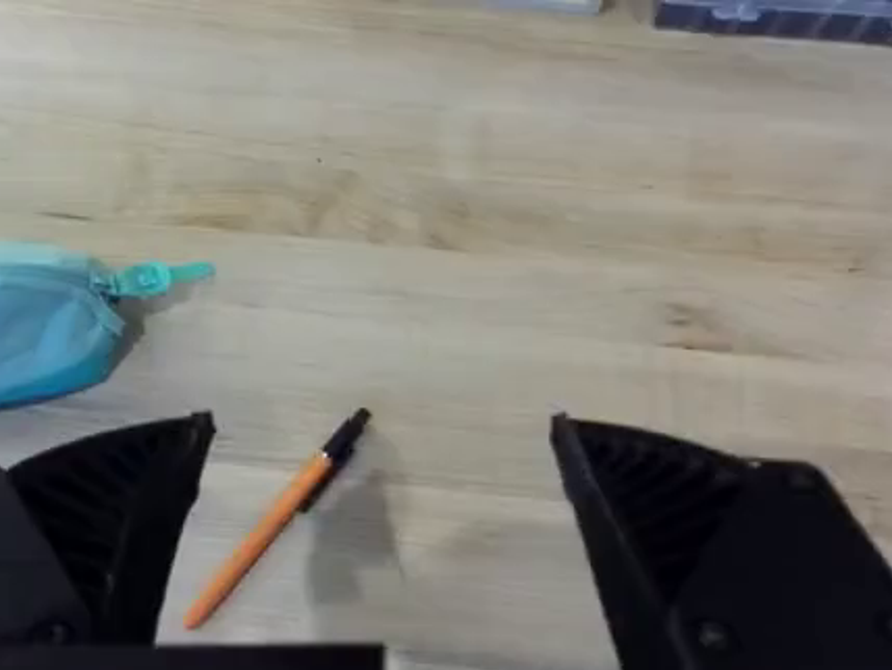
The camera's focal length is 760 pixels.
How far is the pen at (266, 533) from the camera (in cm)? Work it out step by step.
Real size ≈ 14.5 cm
Edge pixels: (190, 628), (366, 412)
Apparent size = sqrt((366 - 190)^2 + (628 - 412)^2) = 279 px
Depth = focal length * real size / apparent size = 760 * 14.5 / 279 = 39.5 cm
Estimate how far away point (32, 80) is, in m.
0.484
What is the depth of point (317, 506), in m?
0.409
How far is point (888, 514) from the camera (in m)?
0.395
